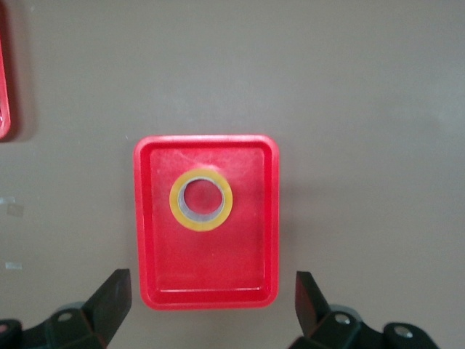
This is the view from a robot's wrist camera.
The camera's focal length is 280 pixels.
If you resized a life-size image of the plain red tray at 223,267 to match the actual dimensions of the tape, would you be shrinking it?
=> Yes
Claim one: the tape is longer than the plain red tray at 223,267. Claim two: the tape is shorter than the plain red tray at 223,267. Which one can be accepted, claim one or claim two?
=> Claim two
